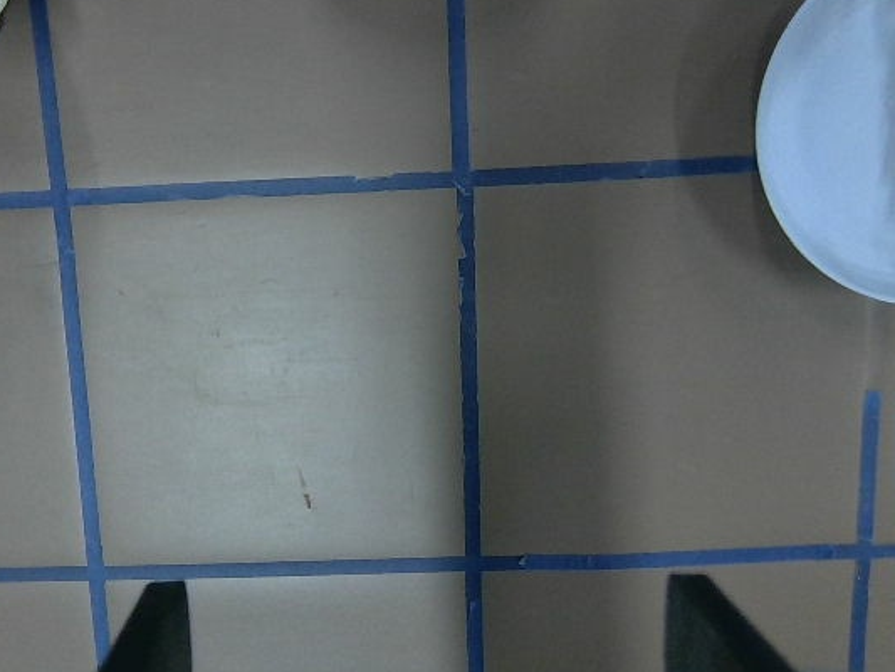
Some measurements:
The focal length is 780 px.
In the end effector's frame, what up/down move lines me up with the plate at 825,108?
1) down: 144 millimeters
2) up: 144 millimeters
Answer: 2
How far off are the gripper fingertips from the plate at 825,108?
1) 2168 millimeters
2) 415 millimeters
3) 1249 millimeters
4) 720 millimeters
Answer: 2
